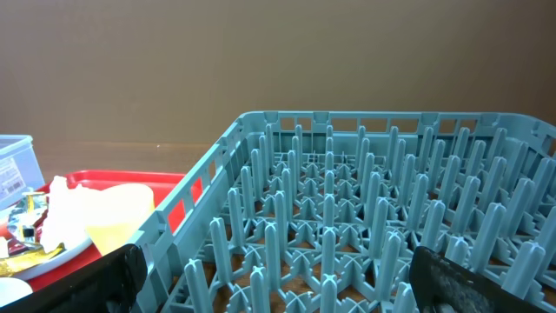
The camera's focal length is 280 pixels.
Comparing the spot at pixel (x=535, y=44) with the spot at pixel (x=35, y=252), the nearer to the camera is the spot at pixel (x=35, y=252).
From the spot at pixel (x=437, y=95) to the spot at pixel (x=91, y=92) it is 77.1 cm.
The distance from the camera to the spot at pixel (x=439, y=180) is 45.8 cm.
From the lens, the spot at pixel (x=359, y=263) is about 29.9 cm away.
